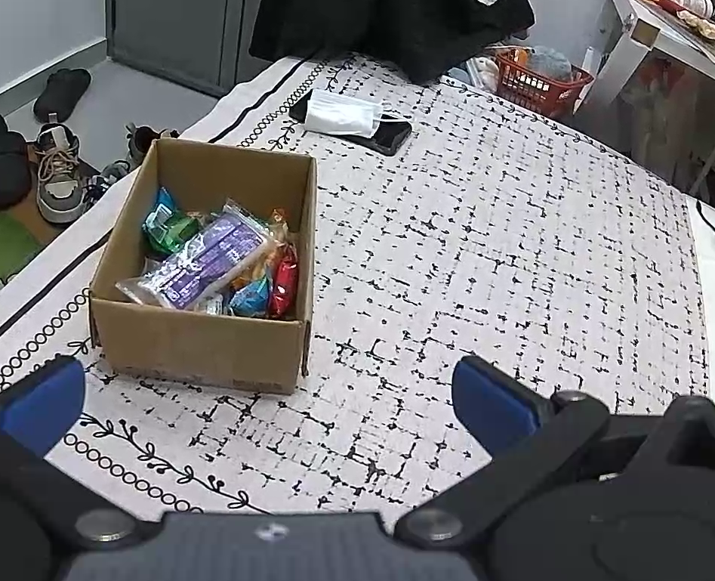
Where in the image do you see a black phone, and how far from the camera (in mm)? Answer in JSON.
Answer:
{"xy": [391, 136], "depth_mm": 723}

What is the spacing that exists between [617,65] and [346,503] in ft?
2.63

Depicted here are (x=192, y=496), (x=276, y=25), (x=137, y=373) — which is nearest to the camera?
(x=192, y=496)

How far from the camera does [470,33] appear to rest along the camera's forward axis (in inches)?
36.62

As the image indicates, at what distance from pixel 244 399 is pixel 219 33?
1366 mm

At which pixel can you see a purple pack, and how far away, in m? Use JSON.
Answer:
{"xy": [202, 255], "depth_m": 0.441}

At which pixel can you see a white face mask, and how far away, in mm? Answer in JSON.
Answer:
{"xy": [342, 112], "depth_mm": 691}

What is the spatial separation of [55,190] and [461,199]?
2.962 feet

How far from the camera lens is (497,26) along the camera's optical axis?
970 millimetres

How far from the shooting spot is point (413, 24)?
0.79 meters

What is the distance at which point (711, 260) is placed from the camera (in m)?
0.71

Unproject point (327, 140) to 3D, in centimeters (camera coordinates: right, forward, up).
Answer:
(-3.7, 69.8, 19.0)

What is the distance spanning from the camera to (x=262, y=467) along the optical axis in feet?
1.32

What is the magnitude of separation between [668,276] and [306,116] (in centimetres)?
51.7

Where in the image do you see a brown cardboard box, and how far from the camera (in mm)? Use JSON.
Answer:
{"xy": [195, 346], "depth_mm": 389}

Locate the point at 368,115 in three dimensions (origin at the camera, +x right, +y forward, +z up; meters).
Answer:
(0.018, 0.698, 0.223)

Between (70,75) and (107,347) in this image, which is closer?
(107,347)

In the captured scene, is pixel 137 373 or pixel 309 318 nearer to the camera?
pixel 309 318

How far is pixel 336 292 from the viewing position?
53.6cm

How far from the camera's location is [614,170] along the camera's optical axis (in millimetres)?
794

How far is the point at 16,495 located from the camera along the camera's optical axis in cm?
6.0
